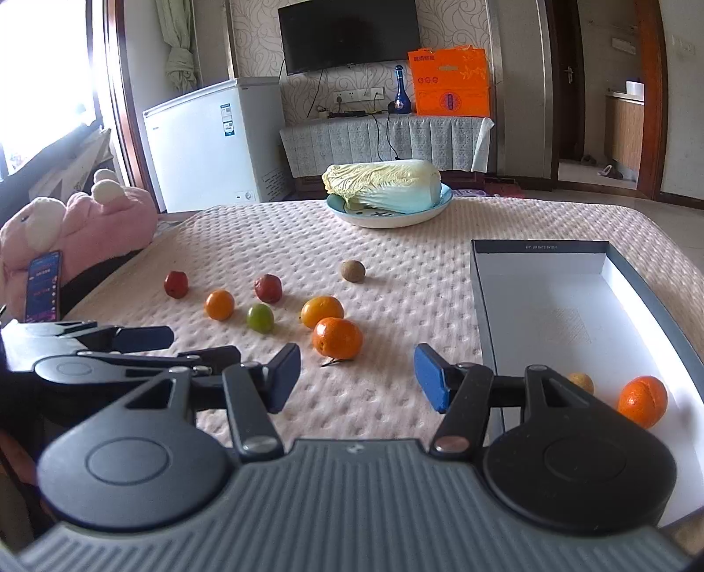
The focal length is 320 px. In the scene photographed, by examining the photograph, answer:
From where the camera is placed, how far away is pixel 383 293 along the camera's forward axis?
1.109 feet

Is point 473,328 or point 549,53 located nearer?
point 473,328

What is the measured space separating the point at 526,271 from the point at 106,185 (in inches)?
25.10

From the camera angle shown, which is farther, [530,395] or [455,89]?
[455,89]

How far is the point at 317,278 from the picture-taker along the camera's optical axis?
0.377m

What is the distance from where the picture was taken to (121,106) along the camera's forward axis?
5.383ft

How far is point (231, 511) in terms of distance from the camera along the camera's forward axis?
0.122 ft

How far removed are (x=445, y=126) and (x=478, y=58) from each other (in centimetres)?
42.3

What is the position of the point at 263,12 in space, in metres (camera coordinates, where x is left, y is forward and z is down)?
(0.679, 1.744, -1.865)

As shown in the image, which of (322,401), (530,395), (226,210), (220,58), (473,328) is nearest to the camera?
(530,395)

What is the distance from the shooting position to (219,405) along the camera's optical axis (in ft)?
0.266

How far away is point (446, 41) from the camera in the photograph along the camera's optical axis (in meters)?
1.641

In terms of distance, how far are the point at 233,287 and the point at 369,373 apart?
0.716 ft

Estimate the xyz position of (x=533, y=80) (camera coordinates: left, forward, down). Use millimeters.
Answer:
(-1108, 1586, -1194)

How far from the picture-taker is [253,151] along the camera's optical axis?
1.737 m

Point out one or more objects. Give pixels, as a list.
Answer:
- grey box (651, 308)
- small brownish fruit (581, 382)

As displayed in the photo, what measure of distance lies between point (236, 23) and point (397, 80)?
1.330 meters

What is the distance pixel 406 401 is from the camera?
218 millimetres
